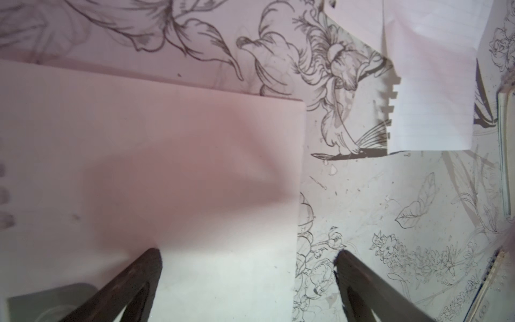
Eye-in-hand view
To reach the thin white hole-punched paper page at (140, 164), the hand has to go left.
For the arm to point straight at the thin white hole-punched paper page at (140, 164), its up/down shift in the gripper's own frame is 4.5 centimetres up.
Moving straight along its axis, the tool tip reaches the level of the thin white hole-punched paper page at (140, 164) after 1.5 centimetres.
